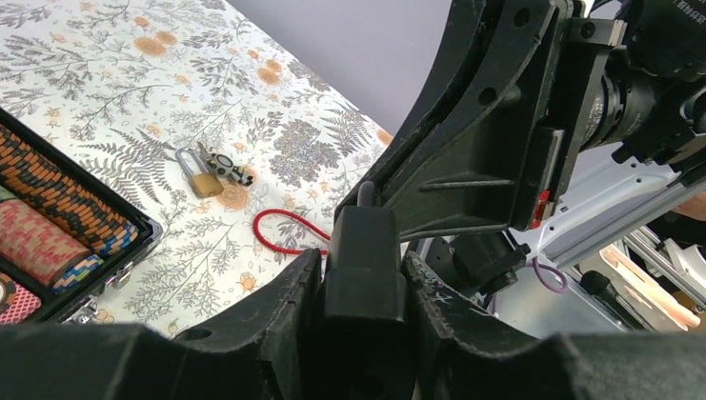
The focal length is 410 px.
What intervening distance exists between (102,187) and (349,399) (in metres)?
0.36

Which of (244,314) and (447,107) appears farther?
(447,107)

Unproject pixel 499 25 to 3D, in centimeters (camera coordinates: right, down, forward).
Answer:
(6.1, -7.2, 16.8)

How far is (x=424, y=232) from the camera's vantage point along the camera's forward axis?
0.604 feet

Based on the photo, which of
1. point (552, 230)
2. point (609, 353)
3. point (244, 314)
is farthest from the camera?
point (552, 230)

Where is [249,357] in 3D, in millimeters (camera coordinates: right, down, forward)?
(-16, 24, 62)

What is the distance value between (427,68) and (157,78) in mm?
445

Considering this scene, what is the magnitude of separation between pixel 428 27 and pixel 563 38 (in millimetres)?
591

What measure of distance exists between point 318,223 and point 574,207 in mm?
317

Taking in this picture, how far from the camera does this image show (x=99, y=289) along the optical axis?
0.33 meters

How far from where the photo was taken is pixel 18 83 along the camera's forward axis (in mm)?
445

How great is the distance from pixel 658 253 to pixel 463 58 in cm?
136.9

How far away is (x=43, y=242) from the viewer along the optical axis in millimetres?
317

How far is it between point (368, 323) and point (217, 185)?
0.43 metres

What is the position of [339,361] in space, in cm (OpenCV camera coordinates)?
(-0.3, 4.0, 10.1)

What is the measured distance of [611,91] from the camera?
20.5cm

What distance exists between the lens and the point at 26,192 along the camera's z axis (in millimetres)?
348

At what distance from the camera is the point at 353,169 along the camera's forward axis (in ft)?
2.19

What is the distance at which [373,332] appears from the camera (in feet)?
0.31

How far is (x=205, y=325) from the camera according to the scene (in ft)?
0.27

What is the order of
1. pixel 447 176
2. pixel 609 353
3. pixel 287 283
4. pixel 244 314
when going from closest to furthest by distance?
1. pixel 609 353
2. pixel 244 314
3. pixel 287 283
4. pixel 447 176

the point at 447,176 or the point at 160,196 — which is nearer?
the point at 447,176

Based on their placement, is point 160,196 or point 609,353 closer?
point 609,353
